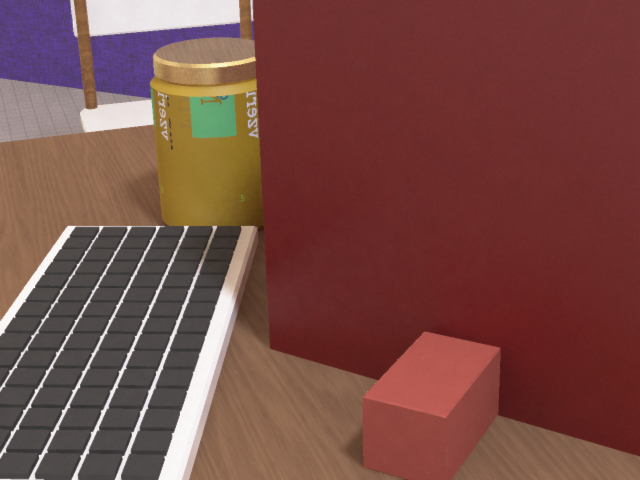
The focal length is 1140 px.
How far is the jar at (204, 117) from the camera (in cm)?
79.3
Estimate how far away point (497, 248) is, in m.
0.53
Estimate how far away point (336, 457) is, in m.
0.53
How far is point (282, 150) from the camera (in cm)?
57.5
